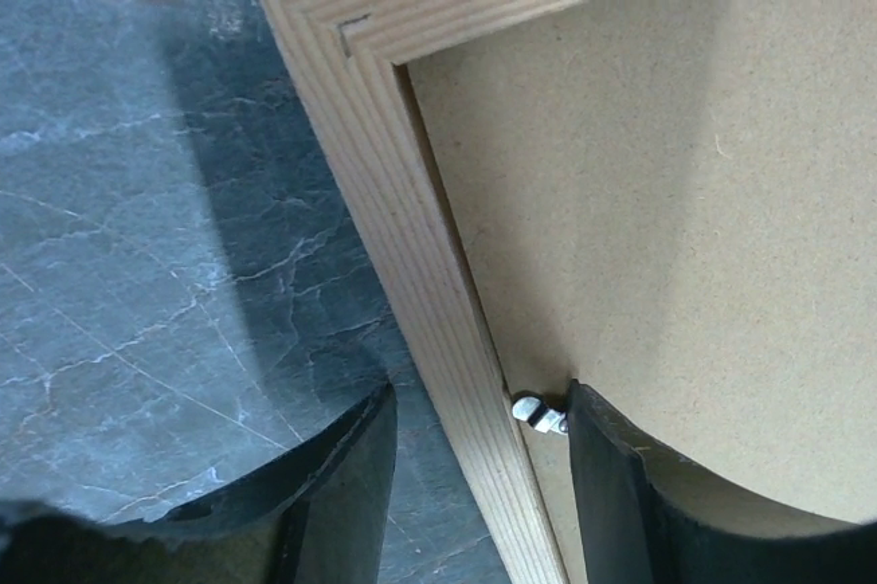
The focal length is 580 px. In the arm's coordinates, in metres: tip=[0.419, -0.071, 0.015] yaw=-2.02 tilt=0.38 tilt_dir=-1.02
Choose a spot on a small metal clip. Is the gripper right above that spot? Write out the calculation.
Small metal clip: at (532, 410)
Spot straight below the gripper: (481, 396)
Error right in the picture ≈ 0.016 m
Error up in the picture ≈ -0.010 m
Picture right, in the arm's axes = (cos(yaw), sin(yaw)) = (cos(-2.02), sin(-2.02)) = (-0.434, -0.901)
Picture up, in the arm's axes = (-sin(yaw), cos(yaw)) = (0.901, -0.434)
Move = error right × picture right + error up × picture up = 0.016 × (-0.434, -0.901) + (-0.010) × (0.901, -0.434) = (-0.016, -0.010) m
Goal = tip + move = (0.419, -0.071) + (-0.016, -0.010) = (0.403, -0.081) m
Distance to move = √((-0.016)² + (-0.010)²) = 0.019 m
Lined up (within 0.02 m)? 0.019 < 0.02, so yes
